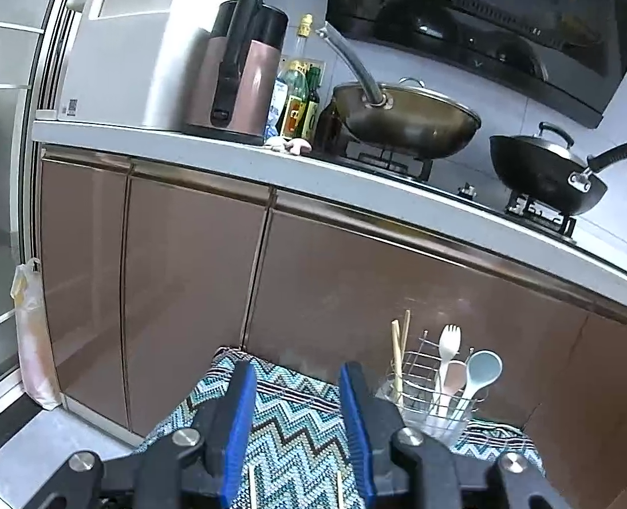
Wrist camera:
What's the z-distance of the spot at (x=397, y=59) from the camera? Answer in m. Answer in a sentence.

In camera coordinates, the spot at (x=397, y=59) has a depth of 0.914 meters.

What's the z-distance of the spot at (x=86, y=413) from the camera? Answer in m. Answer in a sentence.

In camera coordinates, the spot at (x=86, y=413) has a depth of 0.752 meters.

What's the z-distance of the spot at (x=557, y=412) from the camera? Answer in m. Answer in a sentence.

In camera coordinates, the spot at (x=557, y=412) has a depth of 0.519 meters.

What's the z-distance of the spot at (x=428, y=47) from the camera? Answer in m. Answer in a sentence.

In camera coordinates, the spot at (x=428, y=47) has a depth of 0.830 meters.

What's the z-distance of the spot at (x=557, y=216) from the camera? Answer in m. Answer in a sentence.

In camera coordinates, the spot at (x=557, y=216) has a depth of 0.671 meters.

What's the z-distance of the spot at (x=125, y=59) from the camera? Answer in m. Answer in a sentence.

In camera coordinates, the spot at (x=125, y=59) has a depth of 0.476 meters.

